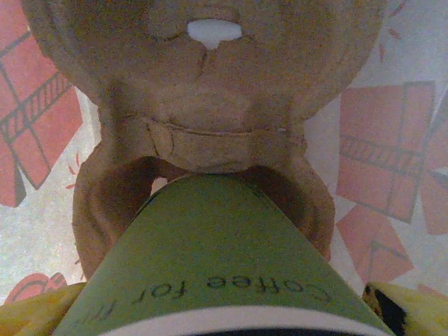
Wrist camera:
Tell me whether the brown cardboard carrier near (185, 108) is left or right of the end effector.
Left.
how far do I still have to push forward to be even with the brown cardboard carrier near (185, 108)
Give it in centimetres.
About 3.7 centimetres.
